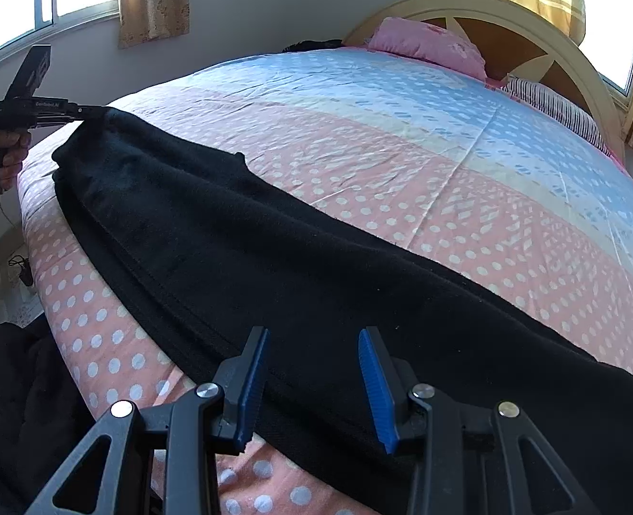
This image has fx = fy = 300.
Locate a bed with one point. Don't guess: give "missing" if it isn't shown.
x=405, y=158
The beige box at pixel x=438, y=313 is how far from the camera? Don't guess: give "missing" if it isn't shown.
missing
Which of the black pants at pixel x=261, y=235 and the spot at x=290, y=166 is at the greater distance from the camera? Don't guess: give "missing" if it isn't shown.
The spot at x=290, y=166.
